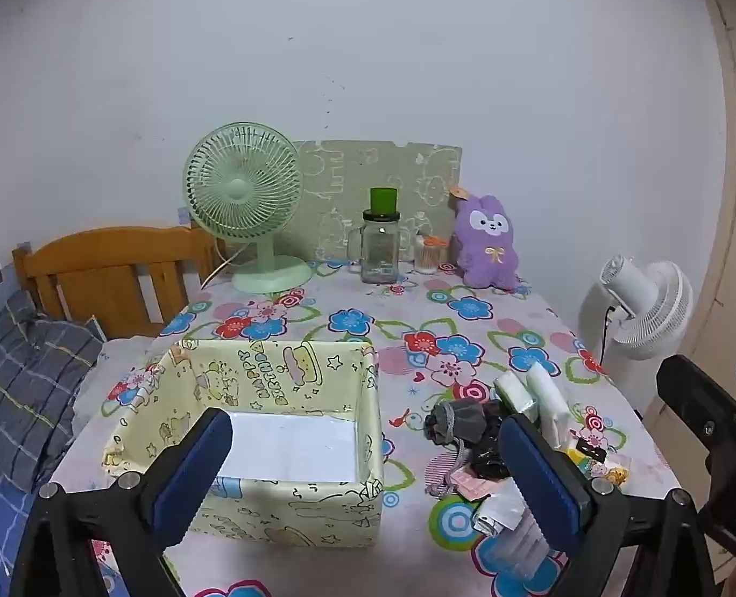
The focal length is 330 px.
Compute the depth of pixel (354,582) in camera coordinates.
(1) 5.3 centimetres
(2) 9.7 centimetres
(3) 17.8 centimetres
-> 3
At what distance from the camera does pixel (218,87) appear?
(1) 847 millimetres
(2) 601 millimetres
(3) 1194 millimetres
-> 2
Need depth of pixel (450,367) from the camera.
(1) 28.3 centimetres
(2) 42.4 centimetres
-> 2
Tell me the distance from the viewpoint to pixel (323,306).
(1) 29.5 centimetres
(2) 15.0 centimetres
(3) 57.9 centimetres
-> 3
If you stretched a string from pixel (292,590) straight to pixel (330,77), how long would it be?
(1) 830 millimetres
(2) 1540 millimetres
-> 1
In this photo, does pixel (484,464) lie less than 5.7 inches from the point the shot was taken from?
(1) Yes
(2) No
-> 2
